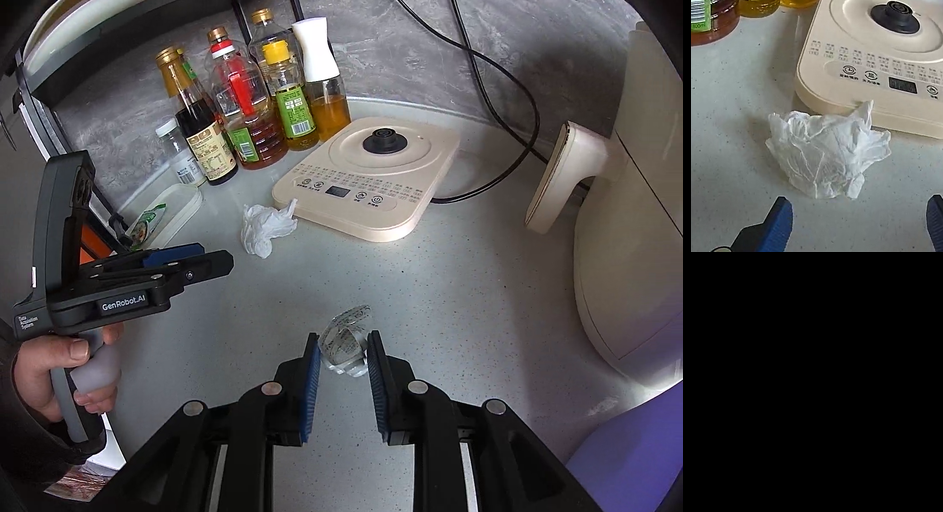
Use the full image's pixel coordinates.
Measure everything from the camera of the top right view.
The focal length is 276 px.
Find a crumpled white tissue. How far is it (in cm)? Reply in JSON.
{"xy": [829, 158], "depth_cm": 16.0}
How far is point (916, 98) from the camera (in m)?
0.212
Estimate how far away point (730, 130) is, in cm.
18.4
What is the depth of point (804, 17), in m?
0.292
